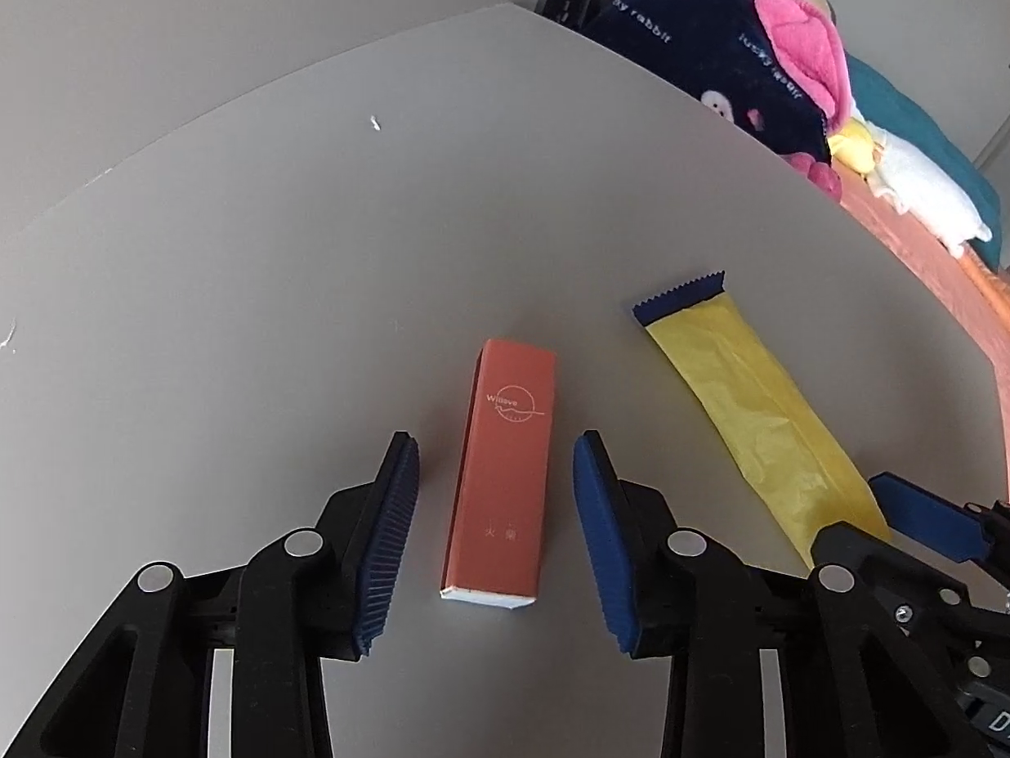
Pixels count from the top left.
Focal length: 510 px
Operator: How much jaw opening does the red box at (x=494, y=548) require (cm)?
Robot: About 2.0cm, judging by the image.
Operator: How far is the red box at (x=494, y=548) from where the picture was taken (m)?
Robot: It's about 0.102m away.
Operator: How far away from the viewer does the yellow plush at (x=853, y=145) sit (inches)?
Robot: 40.5in or so.
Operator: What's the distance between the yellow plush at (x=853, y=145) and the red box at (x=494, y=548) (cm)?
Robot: They're about 143.5cm apart.
